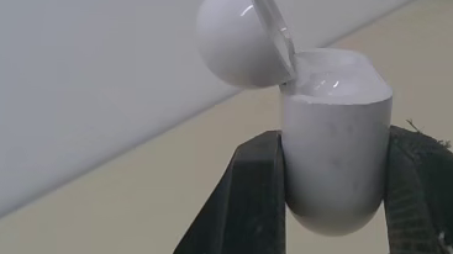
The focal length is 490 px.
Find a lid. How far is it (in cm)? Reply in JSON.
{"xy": [246, 46], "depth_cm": 7.9}
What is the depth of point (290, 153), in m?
0.086
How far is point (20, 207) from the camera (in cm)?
57.8
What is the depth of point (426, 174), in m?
0.074
